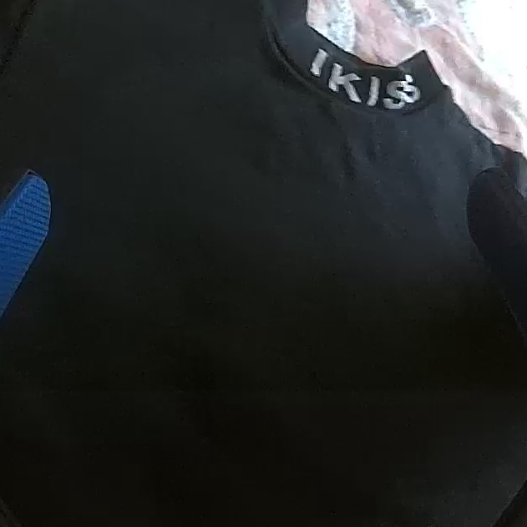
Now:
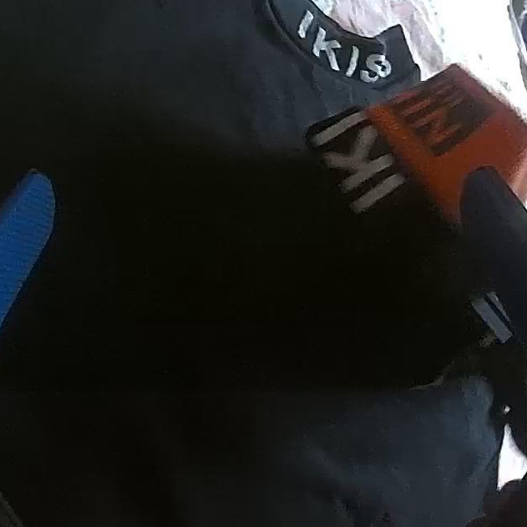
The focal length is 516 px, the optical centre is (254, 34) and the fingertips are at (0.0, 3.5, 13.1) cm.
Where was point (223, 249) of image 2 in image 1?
[241, 272]
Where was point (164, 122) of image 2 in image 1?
[176, 162]
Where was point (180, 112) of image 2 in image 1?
[192, 152]
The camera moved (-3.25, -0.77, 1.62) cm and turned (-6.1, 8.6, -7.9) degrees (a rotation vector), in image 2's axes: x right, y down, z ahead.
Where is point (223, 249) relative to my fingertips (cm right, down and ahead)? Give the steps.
Match in image 1: (241, 272)
Lens distortion: noticeable, but triangulation still works here
Corrected for the turn = (241, 272) rotated by (6.1, -8.6, 7.9) degrees = (137, 203)
Shift in x = 137 - 223 = -86 px
Pixels from centre = 137 - 254 = -117 px
Depth = (focal length × move right - pixels from centre × move ahead) / shift = (516 × (-3.25) - (-117) × 1.62) / (-86) = (-1677 - (-189.54)) / (-86) = -1487.46 / (-86) = 17.3 cm
Right of the camera ≈ -1.1 cm
Down from the camera ≈ 7.7 cm
From the fingertips = (right, down, depth) - fingertips = (-1.1, 7.7, 17.3) - (0.0, 3.5, 13.1) = (-1.1, 4.2, 4.2) cm
Between the fingers? no
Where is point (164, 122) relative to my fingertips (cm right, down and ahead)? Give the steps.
Match in image 1: (176, 162)
Lens distortion: small
Corrected for the turn = (176, 162) rotated by (6.1, -8.6, 7.9) degrees = (83, 91)
Shift in x = 83 - 164 = -81 px
Pixels from centre = 83 - 254 = -171 px
Depth = (focal length × move right - pixels from centre × move ahead) / shift = (516 × (-3.25) - (-171) × 1.62) / (-81) = (-1677 - (-277.02)) / (-81) = -1399.98 / (-81) = 17.3 cm
Right of the camera = (x - centre x) × depth / focal length = (164 - 254) × 17.3 / 516 = -3.0 cm
Down from the camera = (y - centre y) × depth / focal length = (122 - 34) × 17.3 / 516 = 3.0 cm
From the fingertips = (right, down, depth) - fingertips = (-3.0, 3.0, 17.3) - (0.0, 3.5, 13.1) = (-3.0, -0.5, 4.2) cm
Between the fingers? no
